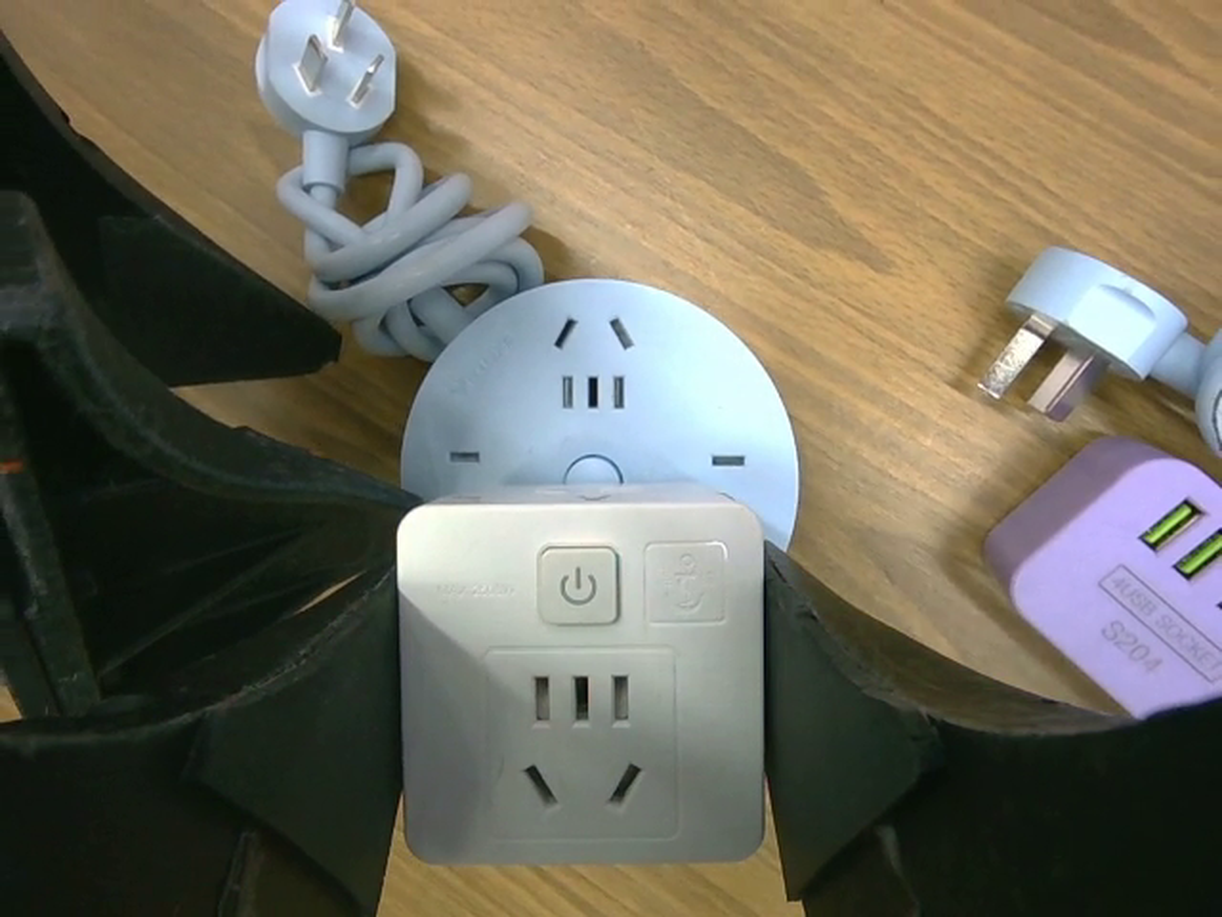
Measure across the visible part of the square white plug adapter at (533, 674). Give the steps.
Physical size: about 5.6 cm
Opposite edges: (404, 675), (763, 673)
Size in pixels = sqrt((763 - 404)^2 + (675 - 673)^2) = 359 px
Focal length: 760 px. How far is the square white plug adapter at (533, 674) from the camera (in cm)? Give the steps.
Depth = focal length * physical size / size in pixels = 760 * 5.6 / 359 = 11.9 cm
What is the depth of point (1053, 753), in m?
0.043
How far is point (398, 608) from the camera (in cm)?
12.3
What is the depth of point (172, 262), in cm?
16.8
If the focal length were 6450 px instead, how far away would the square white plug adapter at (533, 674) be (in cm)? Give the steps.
Depth = focal length * physical size / size in pixels = 6450 * 5.6 / 359 = 100.6 cm
